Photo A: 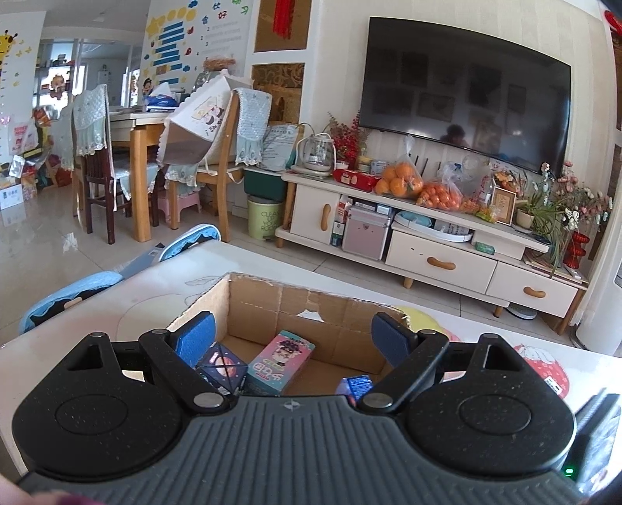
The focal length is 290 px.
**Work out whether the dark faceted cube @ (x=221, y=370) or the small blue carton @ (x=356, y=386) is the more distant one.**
the dark faceted cube

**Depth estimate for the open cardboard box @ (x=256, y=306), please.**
12.6 in

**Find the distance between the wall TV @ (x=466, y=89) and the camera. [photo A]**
42.6 in

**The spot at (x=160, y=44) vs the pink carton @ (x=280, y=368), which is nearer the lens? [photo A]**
the pink carton @ (x=280, y=368)

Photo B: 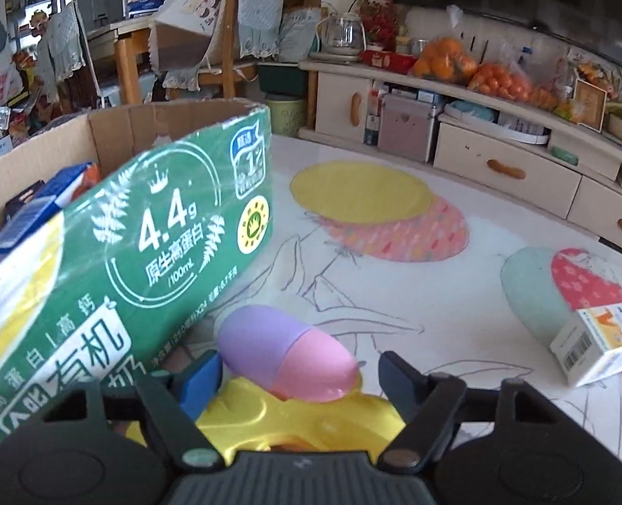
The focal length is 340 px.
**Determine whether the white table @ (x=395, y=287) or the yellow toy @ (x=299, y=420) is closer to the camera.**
the yellow toy

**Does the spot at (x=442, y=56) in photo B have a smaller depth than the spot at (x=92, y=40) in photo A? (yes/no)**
yes

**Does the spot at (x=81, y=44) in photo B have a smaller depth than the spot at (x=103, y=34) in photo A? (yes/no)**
yes

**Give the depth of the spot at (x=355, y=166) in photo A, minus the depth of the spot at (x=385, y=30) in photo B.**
10.9 in

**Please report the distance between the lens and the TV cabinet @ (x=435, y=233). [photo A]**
46.9 in

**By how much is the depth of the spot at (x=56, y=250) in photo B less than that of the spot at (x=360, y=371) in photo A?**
8.9 in

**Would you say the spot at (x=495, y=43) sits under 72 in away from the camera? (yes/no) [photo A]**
yes

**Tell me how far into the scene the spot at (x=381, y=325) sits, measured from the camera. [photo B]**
7.4 in

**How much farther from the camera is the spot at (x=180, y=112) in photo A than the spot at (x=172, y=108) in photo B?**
38.3 in

